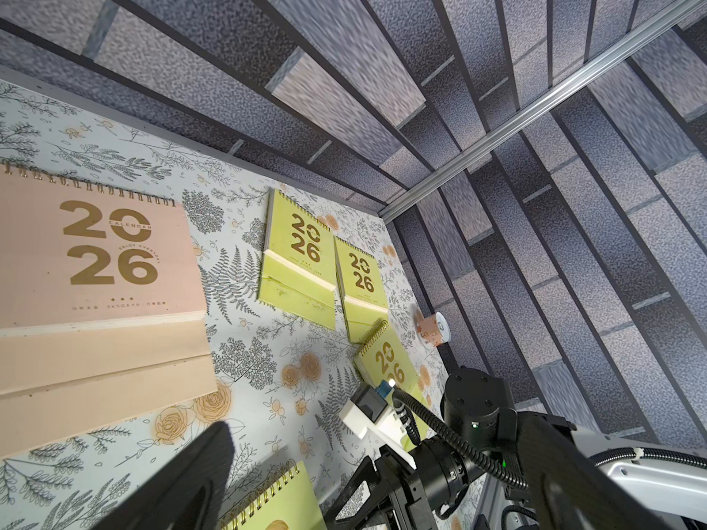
finger-to-peach-pink spiral-bound calendar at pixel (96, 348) gap = 277 mm.
